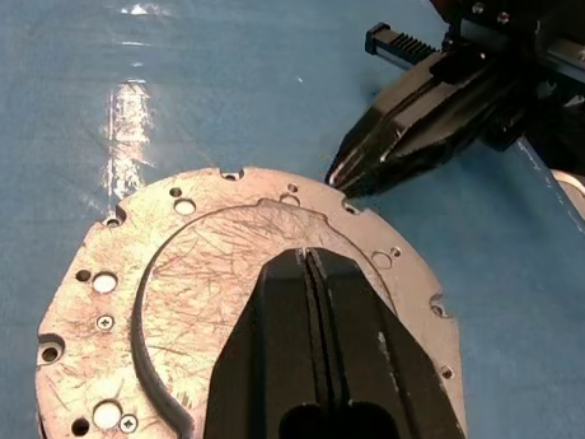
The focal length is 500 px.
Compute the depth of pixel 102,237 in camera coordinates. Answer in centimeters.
11.3 cm.
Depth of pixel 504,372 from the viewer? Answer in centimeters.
Close to 17.2 cm.
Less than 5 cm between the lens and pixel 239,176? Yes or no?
no
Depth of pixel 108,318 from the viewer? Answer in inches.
Estimated at 3.9 in.
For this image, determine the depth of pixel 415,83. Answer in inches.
Pixel 415,83 sits about 7.2 in away.
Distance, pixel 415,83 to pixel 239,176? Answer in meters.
I'd say 0.084 m.
